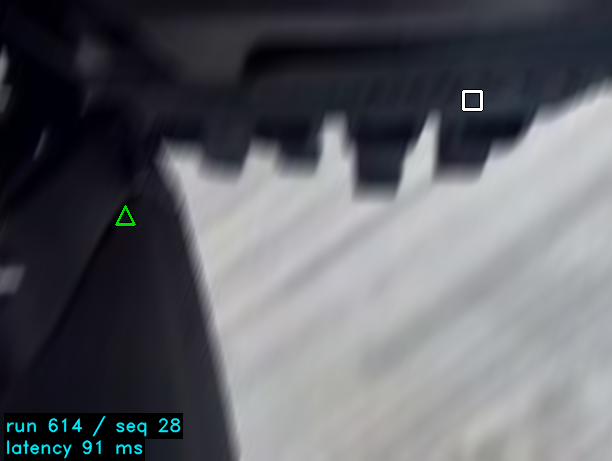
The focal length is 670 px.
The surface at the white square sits 7.7 cm from the camera.
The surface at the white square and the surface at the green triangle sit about 4.1 cm from each other.
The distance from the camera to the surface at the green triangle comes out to 6.7 cm.
